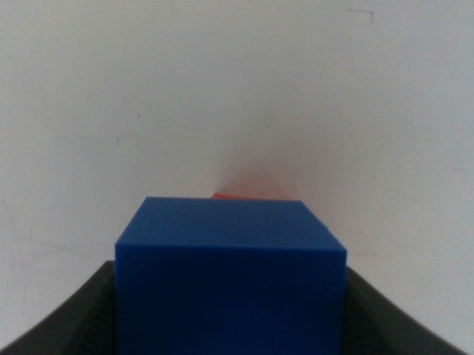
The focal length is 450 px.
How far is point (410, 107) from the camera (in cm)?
24.3
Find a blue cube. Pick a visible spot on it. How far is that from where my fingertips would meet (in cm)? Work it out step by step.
Where the fingertips would meet: at (224, 295), depth ≈ 11.9 cm
Blue cube: at (231, 265), depth ≈ 11.1 cm
Ahead = object depth - fingertip depth = 11.1 - 11.9 = -0.8 cm
Right of the fingertips ≈ 0.1 cm
Down from the fingertips ≈ -0.9 cm
Distance = √(ahead² + right² + down²) = √((-0.8)² + 0.1² + (-0.9)²) = 1.2 cm
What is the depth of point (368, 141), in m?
0.245
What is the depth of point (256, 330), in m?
0.112
